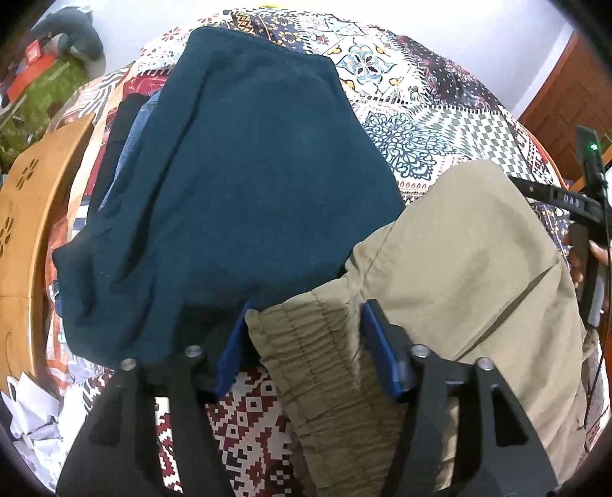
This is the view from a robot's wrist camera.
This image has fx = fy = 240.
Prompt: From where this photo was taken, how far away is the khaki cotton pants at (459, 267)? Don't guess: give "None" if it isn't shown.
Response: 4.1 inches.

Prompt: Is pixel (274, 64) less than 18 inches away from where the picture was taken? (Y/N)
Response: Y.

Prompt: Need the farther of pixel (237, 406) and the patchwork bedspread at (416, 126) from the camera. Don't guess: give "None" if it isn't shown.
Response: The patchwork bedspread at (416, 126).

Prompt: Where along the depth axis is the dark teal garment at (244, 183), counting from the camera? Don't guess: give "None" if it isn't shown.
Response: 5.6 inches.

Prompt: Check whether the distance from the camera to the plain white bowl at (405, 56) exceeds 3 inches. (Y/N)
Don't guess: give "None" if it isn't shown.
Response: None

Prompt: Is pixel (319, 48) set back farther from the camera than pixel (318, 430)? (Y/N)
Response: Y.

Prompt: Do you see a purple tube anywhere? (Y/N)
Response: N.

